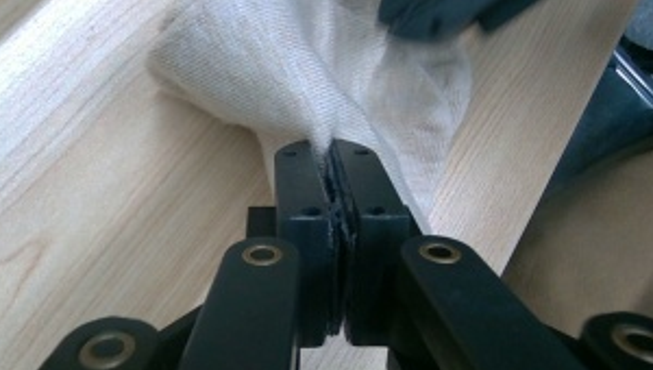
Q: How far is point 53,203 away from point 292,220 (inches)?
A: roughly 3.2 inches
Q: Point 582,266 from point 540,33, distance (inches)?
A: Just about 4.0 inches.
Q: How far back from the lens is point 540,33 (inches)?
A: Maybe 7.8 inches.
Q: Point 244,64 to point 96,105, how far (inches)?
A: I get 2.5 inches.
Q: Need the closer of point 244,64 and point 96,105 to the camera.
A: Point 244,64, it seems.
